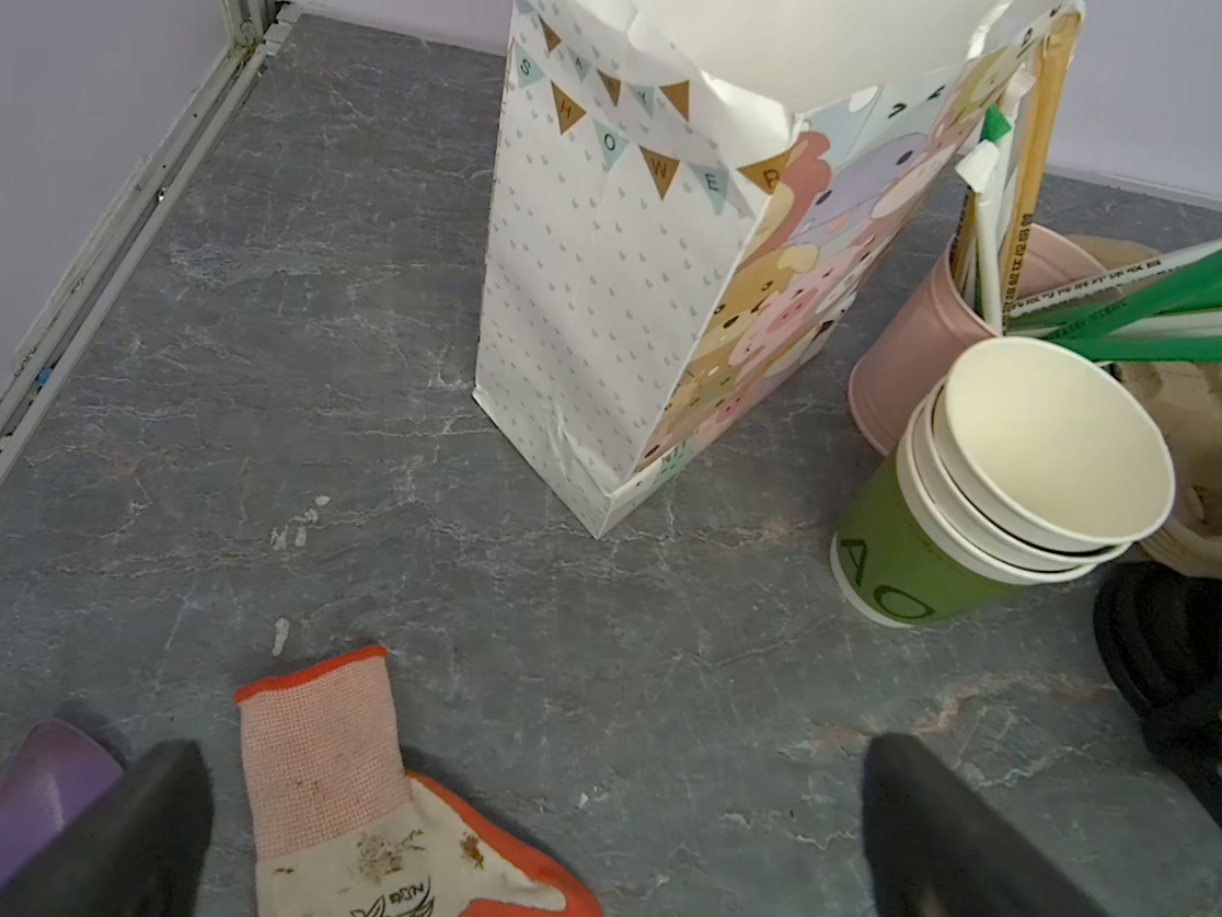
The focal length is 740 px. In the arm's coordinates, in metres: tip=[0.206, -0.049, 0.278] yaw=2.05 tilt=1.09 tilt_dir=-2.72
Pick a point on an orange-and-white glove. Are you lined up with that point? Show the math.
Orange-and-white glove: at (385, 866)
Spot straight below the gripper: (441, 884)
Gap right in the image ≈ -0.023 m
Gap up in the image ≈ 0.006 m
Image right, in the arm's axes = (cos(yaw), sin(yaw)) = (cos(2.05), sin(2.05)) = (-0.461, 0.887)
Image up, in the arm's axes = (-sin(yaw), cos(yaw)) = (-0.887, -0.461)
Move = gap right × image right + gap up × image up = -0.023 × (-0.461, 0.887) + 0.006 × (-0.887, -0.461) = (0.005, -0.023) m
New position = tip + move = (0.206, -0.049) + (0.005, -0.023) = (0.211, -0.072) m
Distance to move = √(0.005² + (-0.023)²) = 0.024 m
Lined up (within 0.02 m)? 0.024 ≥ 0.02, so no
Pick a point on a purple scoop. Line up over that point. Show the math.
Purple scoop: at (64, 770)
Spot straight below the gripper: (441, 884)
Gap right in the image ≈ -0.162 m
Gap up in the image ≈ 0.038 m
Image right, in the arm's axes = (cos(yaw), sin(yaw)) = (cos(2.05), sin(2.05)) = (-0.461, 0.887)
Image up, in the arm's axes = (-sin(yaw), cos(yaw)) = (-0.887, -0.461)
Move = gap right × image right + gap up × image up = -0.162 × (-0.461, 0.887) + 0.038 × (-0.887, -0.461) = (0.041, -0.161) m
New position = tip + move = (0.206, -0.049) + (0.041, -0.161) = (0.247, -0.210) m
Distance to move = √(0.041² + (-0.161)²) = 0.166 m
Already lined up (within 0.02 m)? 0.166 ≥ 0.02, so no
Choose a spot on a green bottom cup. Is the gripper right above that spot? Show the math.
Green bottom cup: at (903, 583)
Spot straight below the gripper: (441, 884)
Gap right in the image ≈ 0.213 m
Gap up in the image ≈ 0.113 m
Image right, in the arm's axes = (cos(yaw), sin(yaw)) = (cos(2.05), sin(2.05)) = (-0.461, 0.887)
Image up, in the arm's axes = (-sin(yaw), cos(yaw)) = (-0.887, -0.461)
Move = gap right × image right + gap up × image up = 0.213 × (-0.461, 0.887) + 0.113 × (-0.887, -0.461) = (-0.198, 0.137) m
New position = tip + move = (0.206, -0.049) + (-0.198, 0.137) = (0.008, 0.088) m
Distance to move = √((-0.198)² + 0.137²) = 0.241 m
Lined up (within 0.02 m)? 0.241 ≥ 0.02, so no
